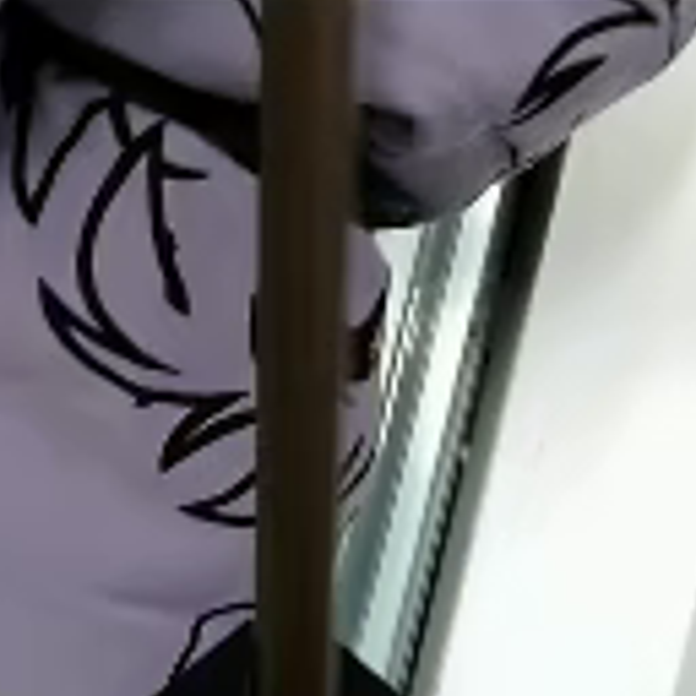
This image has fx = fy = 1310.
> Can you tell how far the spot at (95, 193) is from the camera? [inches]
8.7 in
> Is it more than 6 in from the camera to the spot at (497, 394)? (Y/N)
Y
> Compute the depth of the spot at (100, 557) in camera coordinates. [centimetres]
23.9 cm
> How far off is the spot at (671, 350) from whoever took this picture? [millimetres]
324 mm
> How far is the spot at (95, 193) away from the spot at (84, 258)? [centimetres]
1.1 cm
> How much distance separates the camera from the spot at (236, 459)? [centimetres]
23.9 cm
